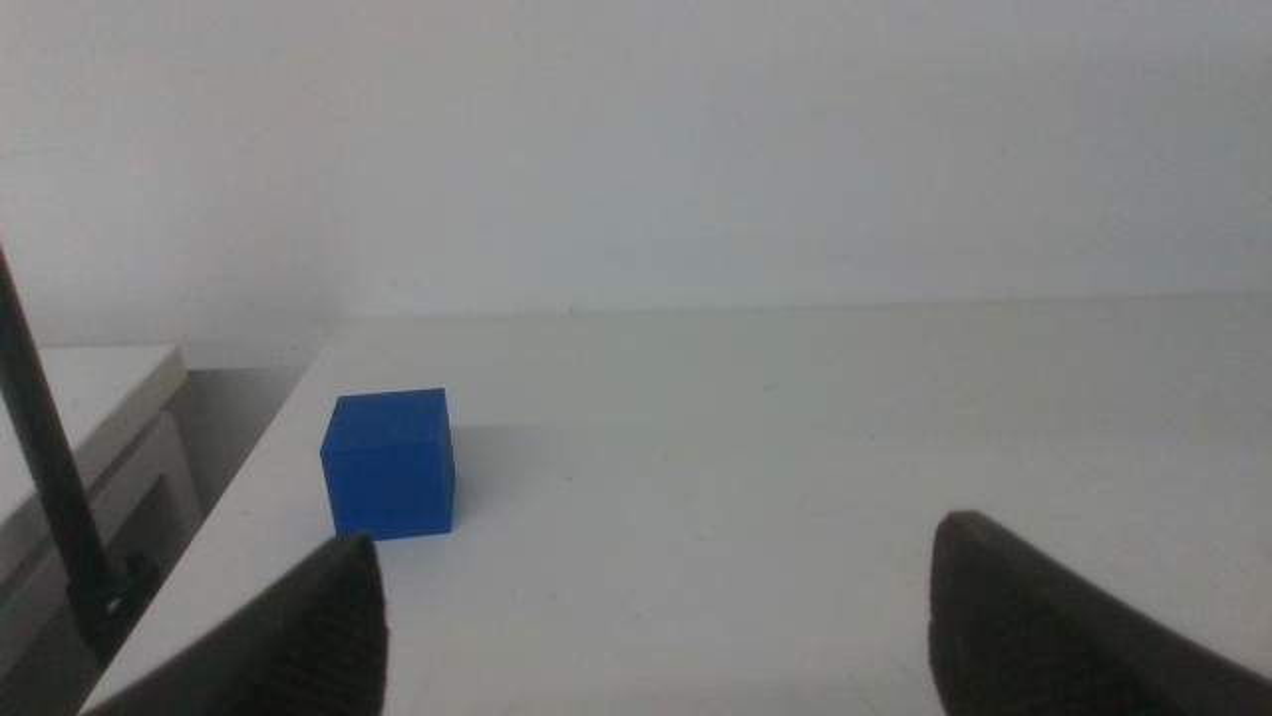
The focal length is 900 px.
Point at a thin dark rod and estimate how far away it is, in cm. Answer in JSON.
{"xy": [48, 478], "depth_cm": 42.6}
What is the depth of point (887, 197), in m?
0.619
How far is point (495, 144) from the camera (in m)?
0.603
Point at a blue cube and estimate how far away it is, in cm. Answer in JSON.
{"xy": [390, 464], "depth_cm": 40.1}
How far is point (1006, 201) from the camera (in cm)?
62.0
